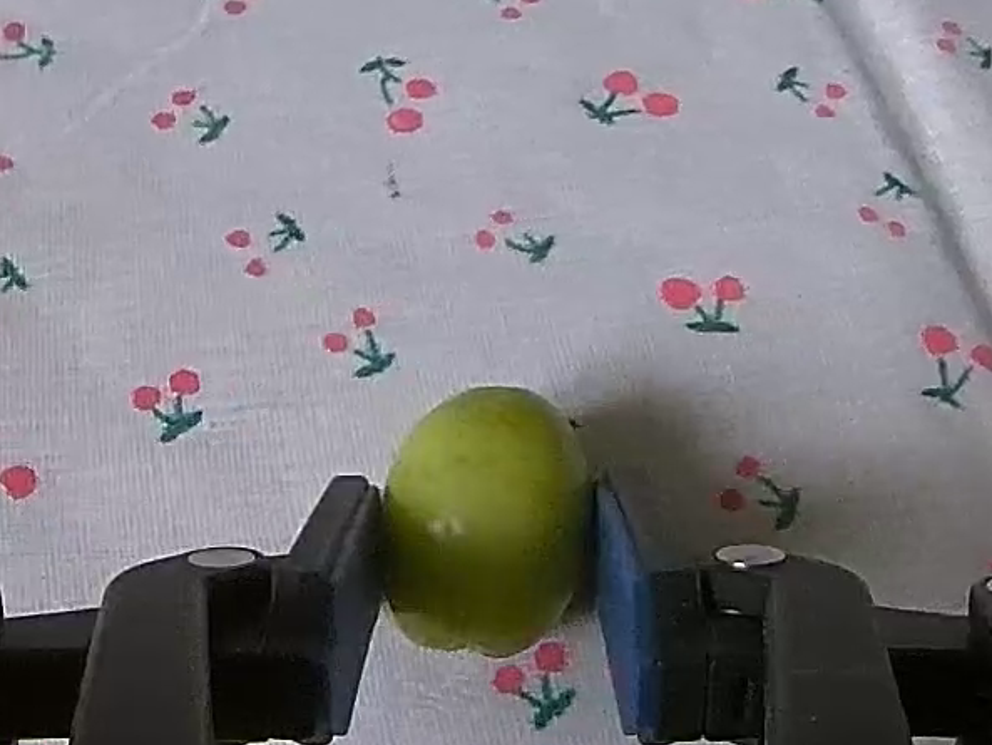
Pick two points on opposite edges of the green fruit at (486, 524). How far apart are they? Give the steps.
Real size ~ 3.1 cm
Endpoints: (486, 387), (486, 653)
Size in the image = 653 - 387 = 266 px
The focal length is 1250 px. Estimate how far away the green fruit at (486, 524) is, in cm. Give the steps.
Depth = focal length * real size / size in the image = 1250 * 3.1 / 266 = 14.6 cm
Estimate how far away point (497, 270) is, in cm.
20.1
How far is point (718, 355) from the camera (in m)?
0.193
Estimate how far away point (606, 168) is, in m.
0.216
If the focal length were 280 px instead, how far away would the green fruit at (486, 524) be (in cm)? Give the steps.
Depth = focal length * real size / size in the image = 280 * 3.1 / 266 = 3.3 cm
